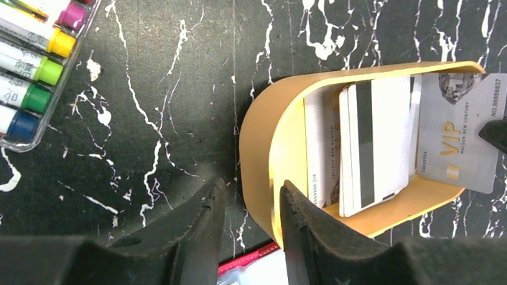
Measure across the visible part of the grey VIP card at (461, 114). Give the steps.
True span ≈ 8.2 cm
Opposite edges: (453, 184), (466, 73)
Span in pixels = sqrt((466 - 453)^2 + (184 - 73)^2) = 112 px
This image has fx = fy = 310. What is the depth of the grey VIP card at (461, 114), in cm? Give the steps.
Depth = focal length * true span / span in pixels = 310 * 8.2 / 112 = 22.7 cm
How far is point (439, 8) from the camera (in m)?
0.24
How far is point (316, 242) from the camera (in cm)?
7.4
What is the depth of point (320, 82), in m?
0.15
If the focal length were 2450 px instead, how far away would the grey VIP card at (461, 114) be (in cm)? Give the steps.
Depth = focal length * true span / span in pixels = 2450 * 8.2 / 112 = 179.4 cm
